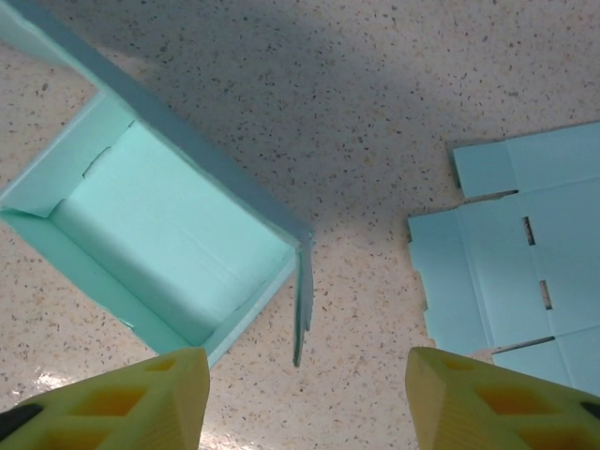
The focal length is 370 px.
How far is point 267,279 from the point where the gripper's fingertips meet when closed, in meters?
0.145

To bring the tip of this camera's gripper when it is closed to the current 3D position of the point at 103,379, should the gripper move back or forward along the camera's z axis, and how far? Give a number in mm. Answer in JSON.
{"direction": "back", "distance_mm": 20}

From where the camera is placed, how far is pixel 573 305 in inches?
9.85

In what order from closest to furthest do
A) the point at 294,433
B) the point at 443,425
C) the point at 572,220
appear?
1. the point at 443,425
2. the point at 294,433
3. the point at 572,220

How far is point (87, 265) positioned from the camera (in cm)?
22.9

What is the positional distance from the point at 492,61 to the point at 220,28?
0.201 metres

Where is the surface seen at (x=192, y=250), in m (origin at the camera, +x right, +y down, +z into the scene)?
(-0.072, 0.015, 0.244)

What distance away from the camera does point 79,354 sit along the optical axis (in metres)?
0.234

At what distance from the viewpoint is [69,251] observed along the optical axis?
22.8cm

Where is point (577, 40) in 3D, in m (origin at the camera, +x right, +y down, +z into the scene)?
(0.208, -0.142, 0.275)

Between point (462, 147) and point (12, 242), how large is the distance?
0.314m

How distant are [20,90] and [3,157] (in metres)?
0.049

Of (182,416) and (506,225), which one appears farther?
(506,225)

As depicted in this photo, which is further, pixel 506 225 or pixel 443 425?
pixel 506 225

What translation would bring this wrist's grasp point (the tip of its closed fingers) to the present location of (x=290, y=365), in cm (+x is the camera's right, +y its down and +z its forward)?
(-0.9, 5.5, 14.7)

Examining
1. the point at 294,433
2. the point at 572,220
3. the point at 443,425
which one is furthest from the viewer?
the point at 572,220

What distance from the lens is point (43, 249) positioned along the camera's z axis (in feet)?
0.688

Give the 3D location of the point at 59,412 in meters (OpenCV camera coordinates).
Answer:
(-0.041, 0.031, 0.062)

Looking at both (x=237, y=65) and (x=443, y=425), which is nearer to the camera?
(x=443, y=425)

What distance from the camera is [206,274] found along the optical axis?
24.2 cm

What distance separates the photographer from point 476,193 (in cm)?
25.1

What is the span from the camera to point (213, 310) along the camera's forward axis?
0.787 ft

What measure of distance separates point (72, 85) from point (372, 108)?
211 millimetres

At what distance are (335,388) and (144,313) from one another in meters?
0.131

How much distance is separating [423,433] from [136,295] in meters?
0.207

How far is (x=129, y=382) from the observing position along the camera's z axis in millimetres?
72

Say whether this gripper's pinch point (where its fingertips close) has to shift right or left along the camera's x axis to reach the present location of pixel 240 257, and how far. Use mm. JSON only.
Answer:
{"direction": "left", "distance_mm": 42}
